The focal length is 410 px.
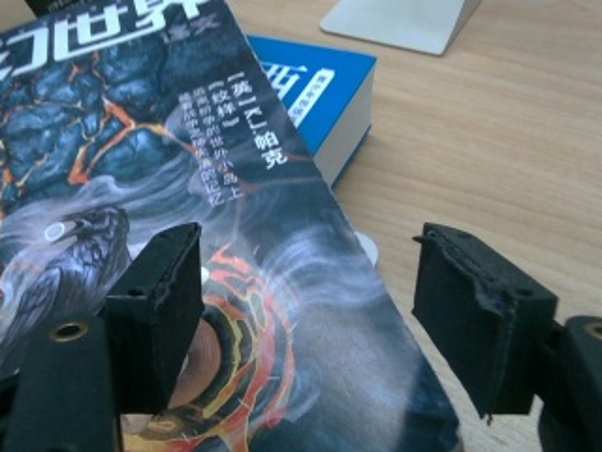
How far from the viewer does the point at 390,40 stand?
0.817ft

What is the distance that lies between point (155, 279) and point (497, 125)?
7.48 inches

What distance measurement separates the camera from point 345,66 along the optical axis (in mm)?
174

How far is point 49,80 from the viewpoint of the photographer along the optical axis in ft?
0.589

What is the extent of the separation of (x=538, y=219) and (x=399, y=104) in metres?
0.090

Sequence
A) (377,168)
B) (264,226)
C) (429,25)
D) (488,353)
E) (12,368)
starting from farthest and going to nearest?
1. (429,25)
2. (377,168)
3. (264,226)
4. (12,368)
5. (488,353)

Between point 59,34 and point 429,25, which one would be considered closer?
point 59,34

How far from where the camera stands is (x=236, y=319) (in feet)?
0.335

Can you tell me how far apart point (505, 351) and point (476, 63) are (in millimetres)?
208

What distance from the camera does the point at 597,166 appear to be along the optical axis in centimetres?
18.4

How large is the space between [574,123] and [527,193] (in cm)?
5.0

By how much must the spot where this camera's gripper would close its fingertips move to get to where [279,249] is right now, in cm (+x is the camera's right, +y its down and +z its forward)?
(-0.8, 0.0, 0.2)

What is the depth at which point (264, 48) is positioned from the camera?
0.619 feet

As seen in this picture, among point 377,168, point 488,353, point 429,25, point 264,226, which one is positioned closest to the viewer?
point 488,353

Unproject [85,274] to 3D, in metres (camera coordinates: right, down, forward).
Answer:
(-0.064, 0.014, 0.117)

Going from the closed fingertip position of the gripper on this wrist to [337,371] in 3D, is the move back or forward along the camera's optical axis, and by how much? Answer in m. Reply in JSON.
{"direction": "back", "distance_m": 0.019}

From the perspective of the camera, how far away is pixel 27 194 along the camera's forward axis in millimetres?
139

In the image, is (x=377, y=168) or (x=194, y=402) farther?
(x=377, y=168)

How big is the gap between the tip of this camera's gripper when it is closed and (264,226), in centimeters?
1.6

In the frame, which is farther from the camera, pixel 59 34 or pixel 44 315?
pixel 59 34

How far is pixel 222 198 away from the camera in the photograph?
0.418 ft

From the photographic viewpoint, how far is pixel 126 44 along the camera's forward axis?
7.44 inches

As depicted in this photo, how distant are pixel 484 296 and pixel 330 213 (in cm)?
5.6

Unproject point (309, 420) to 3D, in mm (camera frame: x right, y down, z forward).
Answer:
(2, 42, 89)

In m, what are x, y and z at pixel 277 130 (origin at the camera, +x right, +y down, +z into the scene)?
(-0.008, -0.033, 0.142)

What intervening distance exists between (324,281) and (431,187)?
10.1cm

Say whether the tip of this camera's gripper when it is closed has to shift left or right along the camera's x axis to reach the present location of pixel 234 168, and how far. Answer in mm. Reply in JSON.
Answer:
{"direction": "left", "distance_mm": 24}
